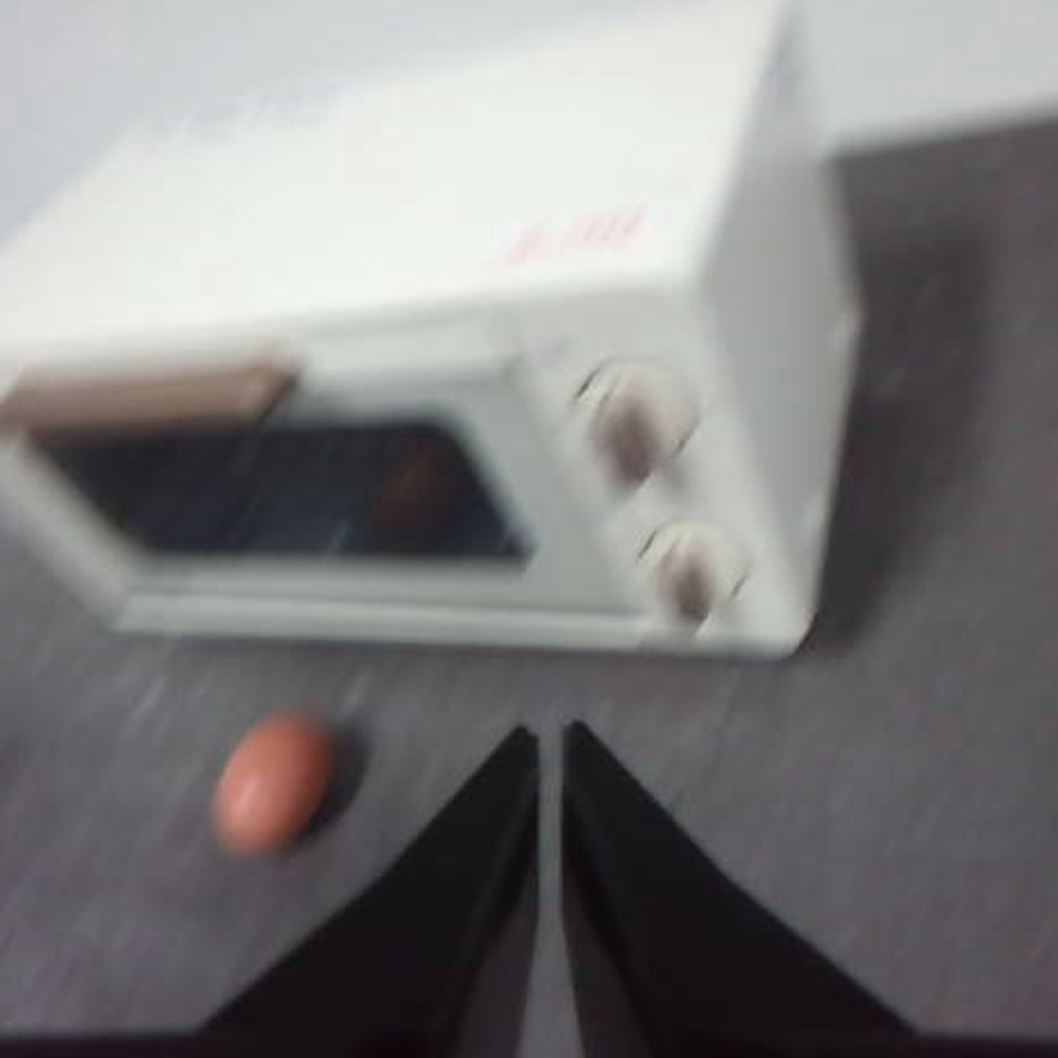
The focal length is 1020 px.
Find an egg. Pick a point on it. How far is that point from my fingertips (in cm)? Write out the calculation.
Where the fingertips would meet: at (553, 755), depth ≈ 12.3 cm
Egg: at (273, 782), depth ≈ 41.8 cm
Ahead = object depth − fingertip depth = 41.8 − 12.3 = 29.5 cm
Right of the fingertips ≈ -11.2 cm
Down from the fingertips ≈ 8.1 cm
Total distance = √(ahead² + right² + down²) = √(29.5² + (-11.2)² + 8.1²) = 32.6 cm
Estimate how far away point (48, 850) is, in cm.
47.9
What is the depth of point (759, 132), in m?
0.345
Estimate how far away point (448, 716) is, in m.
0.456
